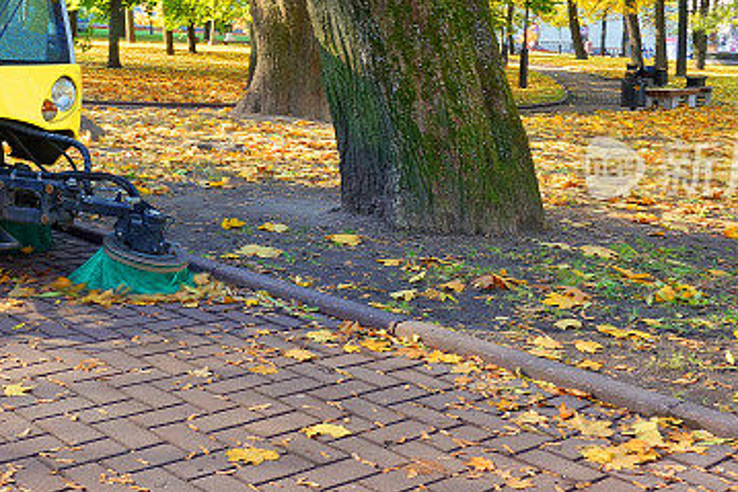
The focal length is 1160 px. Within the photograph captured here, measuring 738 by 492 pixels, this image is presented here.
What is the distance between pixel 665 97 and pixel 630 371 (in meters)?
20.2

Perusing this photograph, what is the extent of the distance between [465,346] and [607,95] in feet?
82.5

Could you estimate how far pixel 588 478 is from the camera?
184 inches

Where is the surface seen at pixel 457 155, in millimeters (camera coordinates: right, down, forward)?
(639, -671, 8655)

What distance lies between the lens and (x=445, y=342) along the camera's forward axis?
20.6ft

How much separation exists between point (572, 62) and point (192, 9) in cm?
2077

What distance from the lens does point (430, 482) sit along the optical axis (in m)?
4.51

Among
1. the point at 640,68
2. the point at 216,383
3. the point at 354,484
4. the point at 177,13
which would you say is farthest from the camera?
the point at 177,13

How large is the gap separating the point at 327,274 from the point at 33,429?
318 centimetres

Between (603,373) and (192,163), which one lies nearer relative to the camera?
(603,373)

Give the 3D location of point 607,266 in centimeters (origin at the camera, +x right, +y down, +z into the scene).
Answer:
(160, 13, 818)

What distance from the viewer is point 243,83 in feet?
92.3

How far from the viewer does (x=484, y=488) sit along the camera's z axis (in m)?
4.49

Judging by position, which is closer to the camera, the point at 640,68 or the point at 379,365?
the point at 379,365

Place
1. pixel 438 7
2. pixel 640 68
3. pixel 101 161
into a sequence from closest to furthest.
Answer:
pixel 438 7
pixel 101 161
pixel 640 68

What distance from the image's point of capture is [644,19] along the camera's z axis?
56024mm

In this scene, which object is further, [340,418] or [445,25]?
[445,25]

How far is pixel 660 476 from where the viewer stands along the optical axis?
4.76m

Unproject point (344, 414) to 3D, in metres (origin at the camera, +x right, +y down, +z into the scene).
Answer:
(-0.12, 0.74, 5.20)

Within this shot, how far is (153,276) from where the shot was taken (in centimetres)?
708

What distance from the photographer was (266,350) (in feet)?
20.0

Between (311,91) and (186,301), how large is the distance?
11437mm

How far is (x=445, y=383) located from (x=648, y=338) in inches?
53.6
